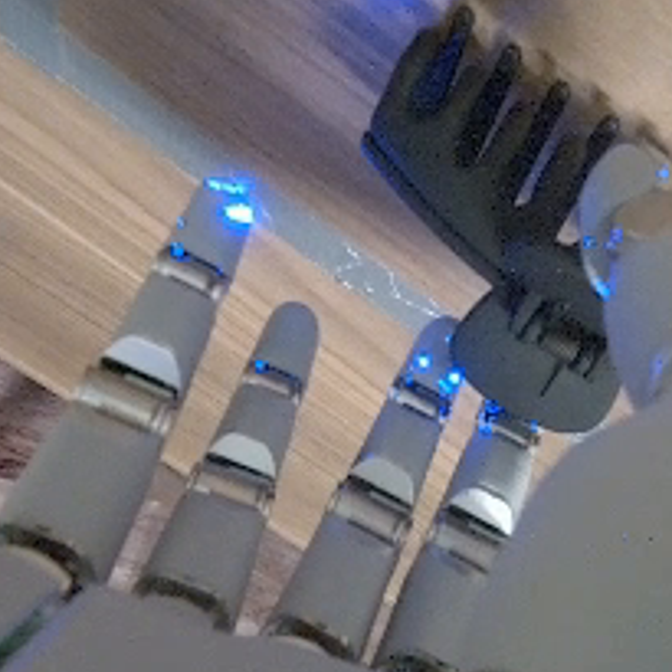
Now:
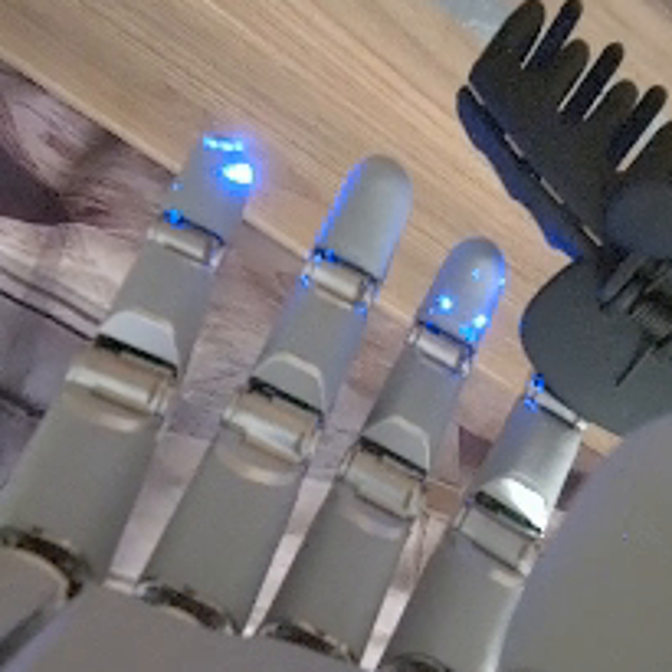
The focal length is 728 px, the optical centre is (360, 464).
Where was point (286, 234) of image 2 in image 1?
hidden
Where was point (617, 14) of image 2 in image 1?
hidden
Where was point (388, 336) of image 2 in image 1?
hidden
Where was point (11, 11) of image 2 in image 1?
out of view
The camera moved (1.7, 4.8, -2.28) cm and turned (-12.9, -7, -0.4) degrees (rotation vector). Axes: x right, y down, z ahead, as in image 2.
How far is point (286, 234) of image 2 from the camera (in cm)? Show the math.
Same point in image 1: hidden, so can't triangulate
Depth ≈ 46.9 cm
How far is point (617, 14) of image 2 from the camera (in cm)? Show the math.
Same point in image 1: hidden, so can't triangulate
Depth ≈ 22.4 cm
